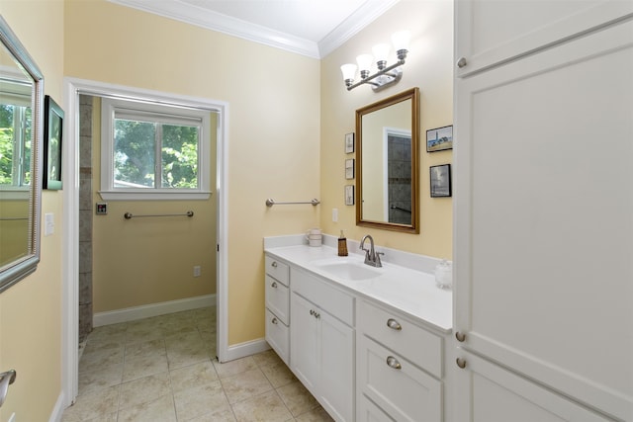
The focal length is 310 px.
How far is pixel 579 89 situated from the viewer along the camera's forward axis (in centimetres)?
73

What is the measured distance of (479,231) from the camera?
3.08 ft

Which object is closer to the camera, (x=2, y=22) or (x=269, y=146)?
(x=2, y=22)

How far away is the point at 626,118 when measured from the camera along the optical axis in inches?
25.7

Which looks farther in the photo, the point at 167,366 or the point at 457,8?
the point at 167,366

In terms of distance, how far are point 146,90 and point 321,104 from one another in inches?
55.5

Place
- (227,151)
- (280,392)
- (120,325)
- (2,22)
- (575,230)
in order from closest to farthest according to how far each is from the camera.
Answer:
(575,230), (2,22), (280,392), (227,151), (120,325)

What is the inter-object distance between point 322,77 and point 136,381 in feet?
9.27

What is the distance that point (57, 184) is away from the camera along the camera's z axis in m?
1.68

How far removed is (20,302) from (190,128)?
2.73 metres

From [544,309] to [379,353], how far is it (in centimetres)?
72

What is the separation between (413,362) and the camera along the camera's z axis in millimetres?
1163

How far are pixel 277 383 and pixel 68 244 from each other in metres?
1.62

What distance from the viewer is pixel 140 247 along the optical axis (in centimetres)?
326

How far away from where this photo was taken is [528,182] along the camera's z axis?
0.82m

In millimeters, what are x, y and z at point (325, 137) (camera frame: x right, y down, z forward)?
(85, -659, 2762)

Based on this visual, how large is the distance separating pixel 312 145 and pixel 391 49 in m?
1.03

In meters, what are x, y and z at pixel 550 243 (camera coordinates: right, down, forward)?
(0.60, 0.08, 0.78)

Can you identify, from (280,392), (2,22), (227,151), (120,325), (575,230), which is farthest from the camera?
(120,325)

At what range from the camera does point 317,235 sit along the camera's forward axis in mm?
2664

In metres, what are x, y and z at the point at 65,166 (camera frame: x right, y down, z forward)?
(-1.54, -0.27, 1.88)

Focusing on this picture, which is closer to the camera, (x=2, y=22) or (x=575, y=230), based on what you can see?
(x=575, y=230)

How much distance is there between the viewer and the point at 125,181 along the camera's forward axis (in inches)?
129
